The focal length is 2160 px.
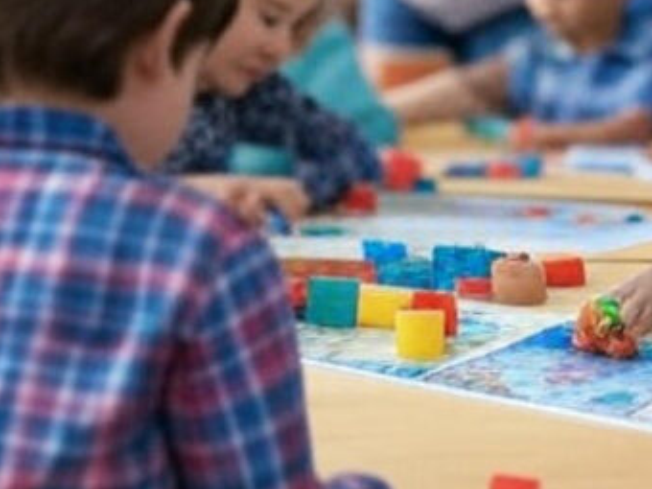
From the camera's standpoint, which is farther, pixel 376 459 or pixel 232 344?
pixel 376 459

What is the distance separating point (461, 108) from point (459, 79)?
0.07 meters

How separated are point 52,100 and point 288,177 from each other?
5.06ft

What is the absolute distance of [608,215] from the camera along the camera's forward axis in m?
2.74

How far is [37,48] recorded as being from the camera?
4.21 ft

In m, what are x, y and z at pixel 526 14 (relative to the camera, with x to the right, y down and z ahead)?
(0.40, -0.46, 4.31)

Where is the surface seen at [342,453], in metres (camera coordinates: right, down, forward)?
(0.01, 0.14, 1.46)

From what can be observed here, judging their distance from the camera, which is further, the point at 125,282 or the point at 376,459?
the point at 376,459

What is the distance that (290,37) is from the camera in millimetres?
2822

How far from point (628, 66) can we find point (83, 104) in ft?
8.99

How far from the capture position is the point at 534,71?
13.4 ft

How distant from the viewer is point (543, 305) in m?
2.06

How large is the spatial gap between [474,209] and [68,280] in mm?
1639

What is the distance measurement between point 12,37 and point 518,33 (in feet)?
10.00

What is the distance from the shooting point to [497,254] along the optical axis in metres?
2.28

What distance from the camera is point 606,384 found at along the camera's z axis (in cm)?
169

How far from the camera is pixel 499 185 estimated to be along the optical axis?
119 inches

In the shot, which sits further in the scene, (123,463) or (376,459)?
(376,459)

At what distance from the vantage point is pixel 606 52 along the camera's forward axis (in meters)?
3.98

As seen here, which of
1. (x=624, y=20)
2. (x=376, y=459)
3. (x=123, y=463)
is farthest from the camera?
(x=624, y=20)

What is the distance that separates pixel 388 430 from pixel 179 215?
1.19ft

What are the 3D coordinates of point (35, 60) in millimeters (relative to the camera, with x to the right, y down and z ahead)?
(-174, -110, 1289)

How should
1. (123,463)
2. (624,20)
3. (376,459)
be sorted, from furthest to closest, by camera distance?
(624,20) > (376,459) > (123,463)
